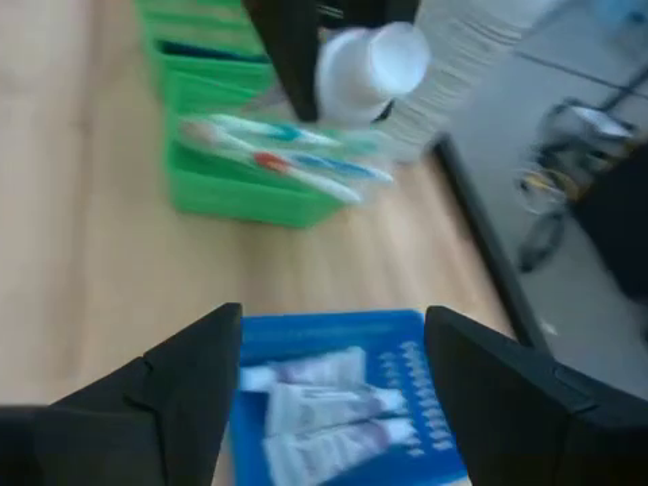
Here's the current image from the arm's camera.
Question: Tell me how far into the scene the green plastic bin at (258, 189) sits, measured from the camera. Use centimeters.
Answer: 32.4 cm

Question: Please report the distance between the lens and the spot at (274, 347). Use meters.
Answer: 0.293 m

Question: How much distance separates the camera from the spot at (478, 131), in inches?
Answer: 96.7 in

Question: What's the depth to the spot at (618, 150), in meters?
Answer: 2.706 m

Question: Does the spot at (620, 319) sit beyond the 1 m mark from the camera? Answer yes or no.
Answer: yes

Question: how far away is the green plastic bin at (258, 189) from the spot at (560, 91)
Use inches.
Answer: 142.3 in

